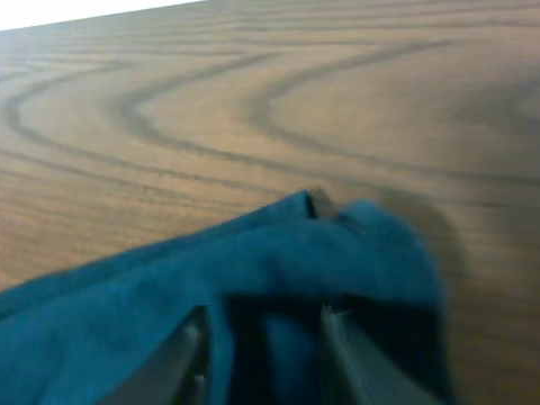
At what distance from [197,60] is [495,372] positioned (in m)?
0.216

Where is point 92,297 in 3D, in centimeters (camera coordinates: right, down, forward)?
(-7.5, 4.0, 15.2)

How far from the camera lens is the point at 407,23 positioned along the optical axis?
19.1 centimetres

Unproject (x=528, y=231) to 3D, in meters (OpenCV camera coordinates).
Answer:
(0.088, 0.010, 0.125)

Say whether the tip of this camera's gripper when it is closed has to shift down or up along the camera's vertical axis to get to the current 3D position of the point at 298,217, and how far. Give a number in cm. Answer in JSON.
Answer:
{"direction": "up", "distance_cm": 2.8}

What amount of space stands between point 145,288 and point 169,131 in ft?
0.307

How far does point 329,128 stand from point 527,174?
0.080 metres

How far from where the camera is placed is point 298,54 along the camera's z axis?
20.3 centimetres

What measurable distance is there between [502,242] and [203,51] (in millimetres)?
196

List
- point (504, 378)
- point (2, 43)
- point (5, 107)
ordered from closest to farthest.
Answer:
point (504, 378) < point (5, 107) < point (2, 43)

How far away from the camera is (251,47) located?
0.219 m

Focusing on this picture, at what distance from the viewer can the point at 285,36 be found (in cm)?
21.5

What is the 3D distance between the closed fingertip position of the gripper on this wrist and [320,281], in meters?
0.039

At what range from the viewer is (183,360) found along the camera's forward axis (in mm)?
71

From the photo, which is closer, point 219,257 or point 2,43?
point 219,257

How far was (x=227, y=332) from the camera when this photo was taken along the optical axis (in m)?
0.131

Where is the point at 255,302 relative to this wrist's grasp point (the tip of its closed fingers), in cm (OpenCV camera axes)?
(-0.3, 0.2, 3.8)

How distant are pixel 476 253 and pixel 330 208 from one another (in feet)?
0.179

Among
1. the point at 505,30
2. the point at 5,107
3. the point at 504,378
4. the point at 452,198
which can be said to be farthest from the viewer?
the point at 5,107

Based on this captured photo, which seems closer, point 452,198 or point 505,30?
point 452,198

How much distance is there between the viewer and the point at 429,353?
11.4 centimetres

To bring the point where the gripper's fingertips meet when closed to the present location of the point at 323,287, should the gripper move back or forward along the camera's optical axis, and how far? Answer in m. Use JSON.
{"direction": "forward", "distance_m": 0.033}

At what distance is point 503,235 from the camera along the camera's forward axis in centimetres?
12.7

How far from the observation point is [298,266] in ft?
0.428

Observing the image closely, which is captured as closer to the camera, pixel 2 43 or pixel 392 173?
pixel 392 173

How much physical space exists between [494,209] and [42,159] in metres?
0.244

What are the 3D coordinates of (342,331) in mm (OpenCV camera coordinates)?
(16, 28, 79)
